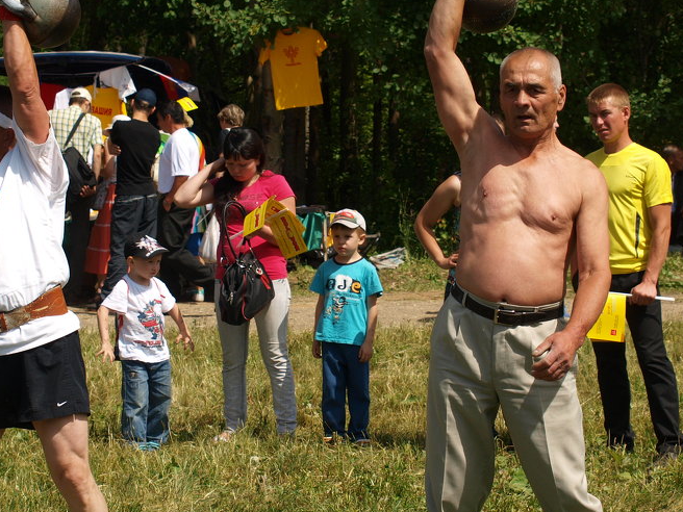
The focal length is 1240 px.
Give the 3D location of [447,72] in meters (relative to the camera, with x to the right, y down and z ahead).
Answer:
(0.38, -0.67, 4.50)

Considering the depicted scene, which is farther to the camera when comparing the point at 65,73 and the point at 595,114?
the point at 65,73

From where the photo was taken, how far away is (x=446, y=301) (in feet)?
15.3

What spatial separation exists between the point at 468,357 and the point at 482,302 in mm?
203

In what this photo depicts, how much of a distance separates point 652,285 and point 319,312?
1.97 meters

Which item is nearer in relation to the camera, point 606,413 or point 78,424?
point 78,424

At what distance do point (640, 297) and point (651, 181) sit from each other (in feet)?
2.10

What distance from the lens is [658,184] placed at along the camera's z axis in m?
6.85

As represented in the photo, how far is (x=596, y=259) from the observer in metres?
4.42

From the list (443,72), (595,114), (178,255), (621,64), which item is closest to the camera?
(443,72)

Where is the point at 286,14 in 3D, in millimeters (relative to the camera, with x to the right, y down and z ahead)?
(-688, -3048, 15598)

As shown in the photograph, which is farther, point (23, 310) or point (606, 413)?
point (606, 413)

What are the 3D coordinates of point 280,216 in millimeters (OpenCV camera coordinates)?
(-357, -229, 7264)

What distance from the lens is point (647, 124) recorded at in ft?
58.8

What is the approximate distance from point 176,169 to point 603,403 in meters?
5.89

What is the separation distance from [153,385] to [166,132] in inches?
239

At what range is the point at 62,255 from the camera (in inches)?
188

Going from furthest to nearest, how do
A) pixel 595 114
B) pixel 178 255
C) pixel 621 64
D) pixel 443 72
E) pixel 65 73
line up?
pixel 621 64, pixel 65 73, pixel 178 255, pixel 595 114, pixel 443 72

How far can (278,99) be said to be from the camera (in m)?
16.2

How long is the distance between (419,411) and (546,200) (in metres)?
3.99

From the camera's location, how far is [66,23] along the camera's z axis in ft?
15.2

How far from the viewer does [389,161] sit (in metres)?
21.0

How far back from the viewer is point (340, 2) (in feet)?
51.4
